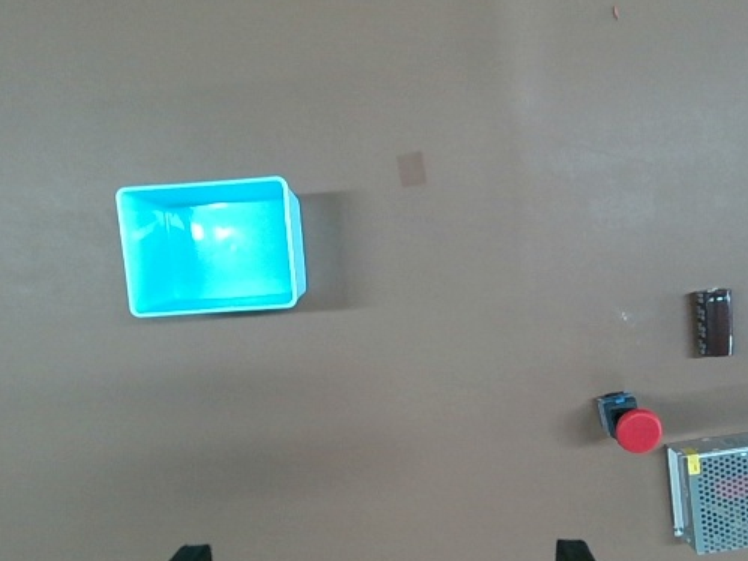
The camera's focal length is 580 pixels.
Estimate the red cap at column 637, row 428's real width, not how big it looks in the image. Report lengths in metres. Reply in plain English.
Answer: The width of the red cap at column 637, row 428 is 0.04 metres.
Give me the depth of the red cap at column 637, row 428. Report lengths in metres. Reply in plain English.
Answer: The camera sees the red cap at column 637, row 428 at a depth of 0.49 metres.
